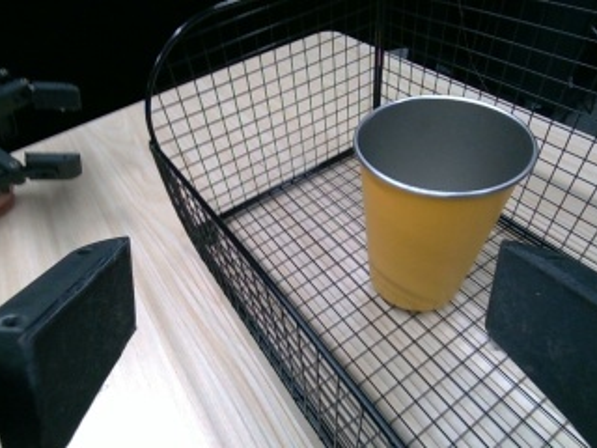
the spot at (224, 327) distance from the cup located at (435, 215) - 16.3 cm.
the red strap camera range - Red strap not found.
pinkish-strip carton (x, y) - No pinkish-strip carton visible.
